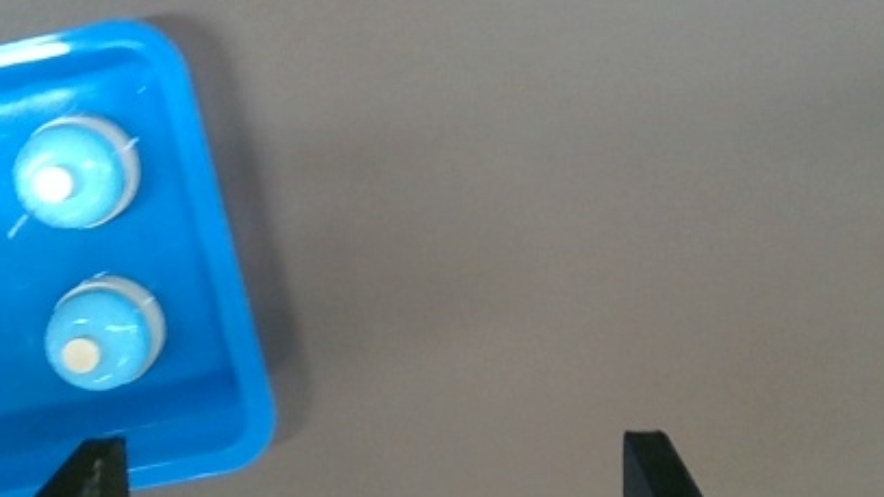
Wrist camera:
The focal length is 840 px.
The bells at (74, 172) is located 34 cm from the end effector's fingertips.
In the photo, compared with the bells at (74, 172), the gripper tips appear lower.
